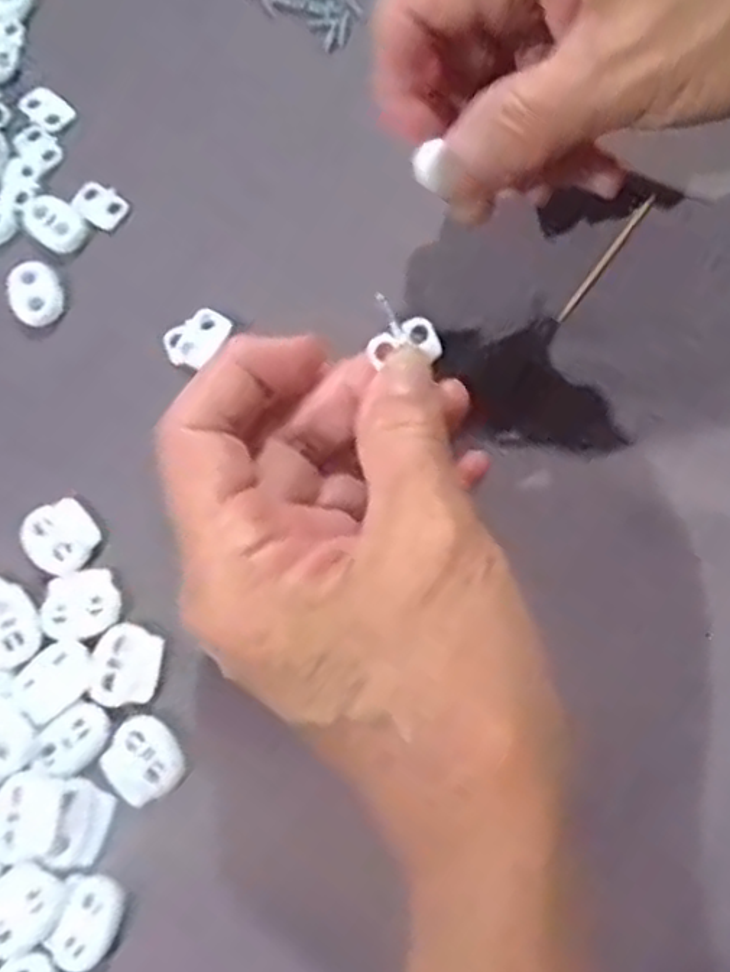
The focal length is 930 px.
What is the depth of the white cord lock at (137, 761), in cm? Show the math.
Edges: (117, 727), (166, 794)
True size ≈ 2.3 cm
Size in the image = √((166 - 117)² + (794 - 727)²) = 83 px
Depth = focal length × true size / size in the image = 930 × 2.3 / 83 = 25.8 cm
